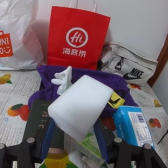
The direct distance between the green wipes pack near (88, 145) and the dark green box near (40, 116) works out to 119 mm.
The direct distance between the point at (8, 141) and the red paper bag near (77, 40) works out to 410 mm.
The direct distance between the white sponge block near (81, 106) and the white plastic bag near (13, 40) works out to 334 mm.
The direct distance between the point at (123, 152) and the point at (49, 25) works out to 429 mm.
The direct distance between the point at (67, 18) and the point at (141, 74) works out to 435 mm.
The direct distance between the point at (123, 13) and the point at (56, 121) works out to 588 mm.
